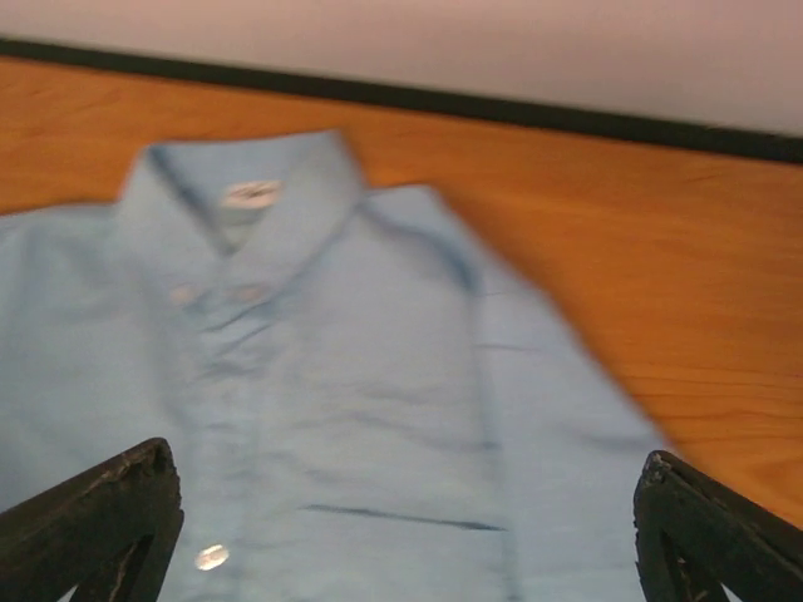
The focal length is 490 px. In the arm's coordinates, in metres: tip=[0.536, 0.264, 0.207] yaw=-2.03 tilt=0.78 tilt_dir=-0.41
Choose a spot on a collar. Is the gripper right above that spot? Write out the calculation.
Collar: at (245, 188)
Spot straight below the gripper: (427, 453)
Offset right in the picture: about -0.118 m
Offset up in the picture: about 0.167 m
Picture right, in the arm's axes = (cos(yaw), sin(yaw)) = (cos(-2.03), sin(-2.03)) = (-0.443, -0.896)
Picture up, in the arm's axes = (-sin(yaw), cos(yaw)) = (0.896, -0.443)
Move = offset right * picture right + offset up * picture up = -0.118 * (-0.443, -0.896) + 0.167 * (0.896, -0.443) = (0.202, 0.032) m
Target = tip + move = (0.536, 0.264) + (0.202, 0.032) = (0.738, 0.296) m
Distance to move = sqrt(0.202^2 + 0.032^2) = 0.205 m
Lined up (within 0.02 m)? 0.205 >= 0.02, so no
